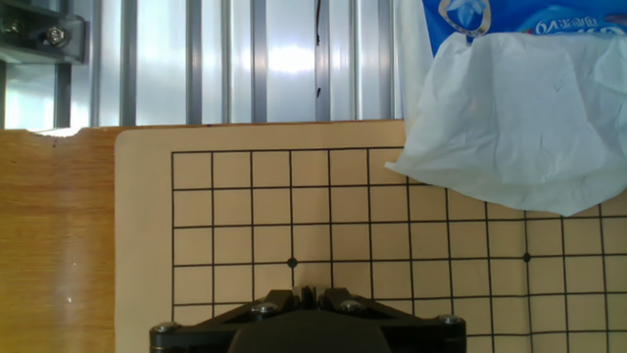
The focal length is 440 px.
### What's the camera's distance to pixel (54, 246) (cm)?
~26.9 cm

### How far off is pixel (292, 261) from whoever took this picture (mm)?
~269 mm

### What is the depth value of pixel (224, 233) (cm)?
~26.9 cm

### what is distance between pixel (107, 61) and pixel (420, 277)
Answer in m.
~0.235 m

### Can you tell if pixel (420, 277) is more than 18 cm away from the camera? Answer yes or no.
Yes

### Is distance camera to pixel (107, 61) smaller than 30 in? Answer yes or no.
Yes

